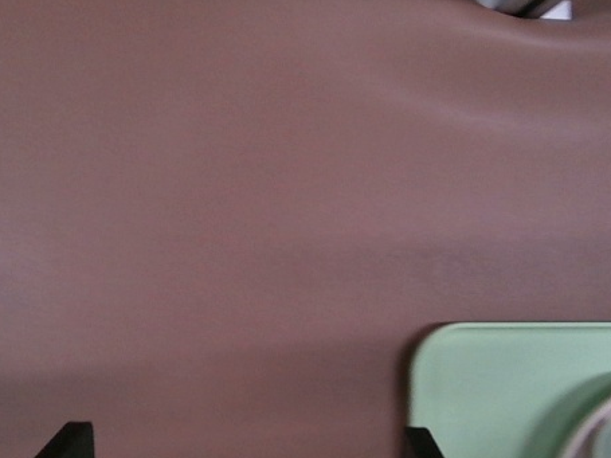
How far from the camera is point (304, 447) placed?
1.073ft

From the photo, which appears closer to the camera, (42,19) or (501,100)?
(42,19)

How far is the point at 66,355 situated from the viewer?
11.98 inches

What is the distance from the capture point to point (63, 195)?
12.28 inches

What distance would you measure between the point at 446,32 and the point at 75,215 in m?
0.28

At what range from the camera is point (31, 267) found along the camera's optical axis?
1.000 feet

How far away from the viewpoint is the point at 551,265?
0.37 m

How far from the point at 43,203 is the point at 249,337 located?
0.494 ft

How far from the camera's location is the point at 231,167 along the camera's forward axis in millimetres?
333

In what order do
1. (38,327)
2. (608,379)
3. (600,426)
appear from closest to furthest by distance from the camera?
1. (38,327)
2. (600,426)
3. (608,379)

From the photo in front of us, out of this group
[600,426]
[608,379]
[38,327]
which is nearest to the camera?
[38,327]

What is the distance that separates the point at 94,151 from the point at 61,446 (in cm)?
22.8

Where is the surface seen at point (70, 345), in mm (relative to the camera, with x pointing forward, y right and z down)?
(305, -143, 71)

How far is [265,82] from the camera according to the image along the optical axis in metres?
0.34

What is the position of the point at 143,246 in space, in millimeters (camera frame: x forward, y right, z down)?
(318, -101, 11)

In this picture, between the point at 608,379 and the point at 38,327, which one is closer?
the point at 38,327

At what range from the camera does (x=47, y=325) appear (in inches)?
11.96

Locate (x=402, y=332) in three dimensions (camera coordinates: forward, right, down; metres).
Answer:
(0.345, 0.064, 0.069)

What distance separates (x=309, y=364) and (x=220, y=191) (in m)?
0.12

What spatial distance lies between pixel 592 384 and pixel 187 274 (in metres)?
0.29

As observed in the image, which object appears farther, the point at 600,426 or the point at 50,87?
the point at 600,426

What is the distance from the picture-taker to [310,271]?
337mm

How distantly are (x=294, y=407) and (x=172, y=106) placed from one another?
20.7 centimetres
